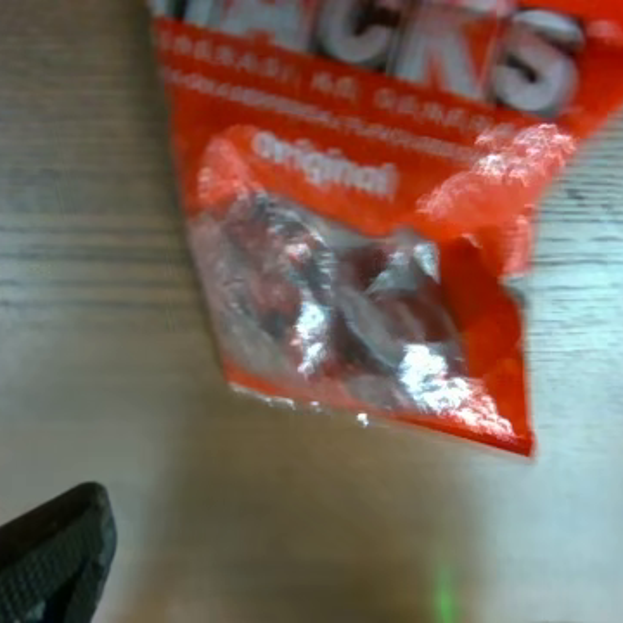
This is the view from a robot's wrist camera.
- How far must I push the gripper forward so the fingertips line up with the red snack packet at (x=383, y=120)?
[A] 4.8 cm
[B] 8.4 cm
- [B]
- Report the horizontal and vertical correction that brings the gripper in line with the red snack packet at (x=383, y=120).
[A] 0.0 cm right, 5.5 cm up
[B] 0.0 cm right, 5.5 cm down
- [A]
